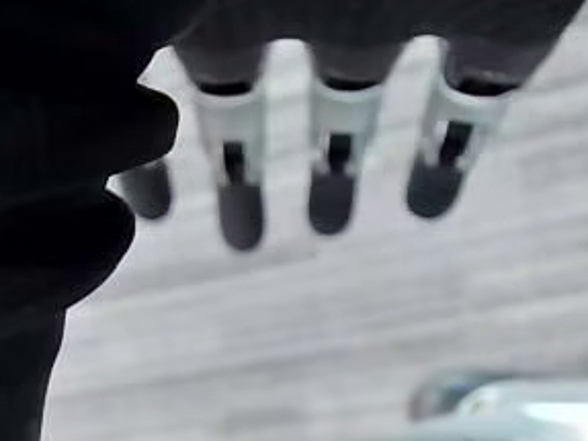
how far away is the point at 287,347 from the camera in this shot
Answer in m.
about 0.598m
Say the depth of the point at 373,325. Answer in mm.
about 581mm
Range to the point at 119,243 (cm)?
about 7.0cm
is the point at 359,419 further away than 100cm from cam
no
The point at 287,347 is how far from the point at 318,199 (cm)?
about 43.5cm
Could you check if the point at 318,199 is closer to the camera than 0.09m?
no
